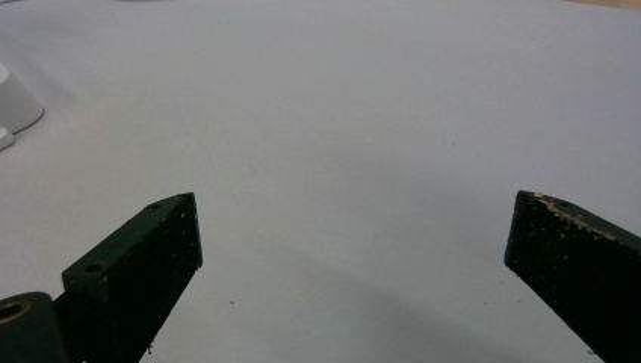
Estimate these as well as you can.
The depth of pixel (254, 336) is 130 millimeters.
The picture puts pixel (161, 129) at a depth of 213 millimeters.
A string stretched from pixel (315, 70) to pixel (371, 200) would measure 126 millimeters.
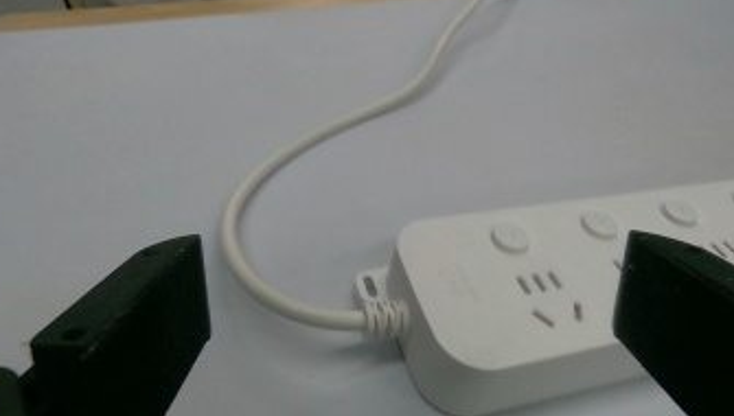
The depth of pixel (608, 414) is 165 millimeters.
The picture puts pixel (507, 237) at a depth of 182 millimeters.
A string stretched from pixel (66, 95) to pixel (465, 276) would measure 263 millimeters.
